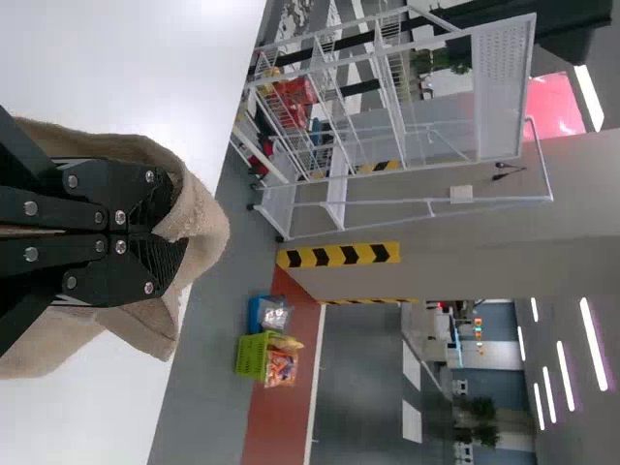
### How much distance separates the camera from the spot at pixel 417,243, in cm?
218.9cm.

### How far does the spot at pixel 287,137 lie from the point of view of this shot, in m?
1.858m.

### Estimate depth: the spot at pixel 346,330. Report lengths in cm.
372.7cm.

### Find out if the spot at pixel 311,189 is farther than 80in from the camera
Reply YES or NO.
YES.

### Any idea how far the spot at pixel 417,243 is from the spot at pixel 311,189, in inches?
32.9in.

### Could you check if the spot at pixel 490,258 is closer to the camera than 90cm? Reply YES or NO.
NO.

